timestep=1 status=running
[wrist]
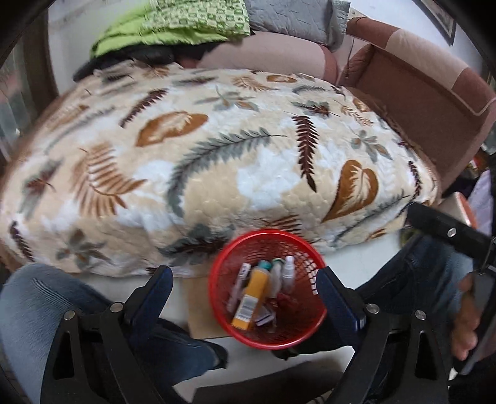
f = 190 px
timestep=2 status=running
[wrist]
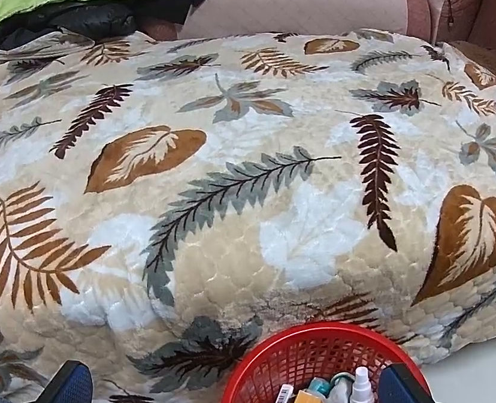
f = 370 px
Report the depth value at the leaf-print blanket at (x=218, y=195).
0.356 meters.
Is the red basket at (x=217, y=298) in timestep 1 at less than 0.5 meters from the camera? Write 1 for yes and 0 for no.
1
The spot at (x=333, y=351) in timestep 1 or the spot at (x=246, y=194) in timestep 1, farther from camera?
The spot at (x=333, y=351) in timestep 1.
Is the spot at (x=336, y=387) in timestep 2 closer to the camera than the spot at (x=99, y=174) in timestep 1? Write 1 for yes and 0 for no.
0
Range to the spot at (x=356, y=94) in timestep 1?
0.700 meters.
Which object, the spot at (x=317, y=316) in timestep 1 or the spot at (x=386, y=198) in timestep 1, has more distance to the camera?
The spot at (x=386, y=198) in timestep 1.
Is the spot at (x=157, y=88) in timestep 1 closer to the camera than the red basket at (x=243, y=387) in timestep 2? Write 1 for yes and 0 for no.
0
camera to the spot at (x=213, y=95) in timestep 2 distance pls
0.541 meters.
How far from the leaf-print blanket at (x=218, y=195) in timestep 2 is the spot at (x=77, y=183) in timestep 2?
0.158 meters.
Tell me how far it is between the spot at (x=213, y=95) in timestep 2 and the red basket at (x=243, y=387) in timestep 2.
0.406 meters.
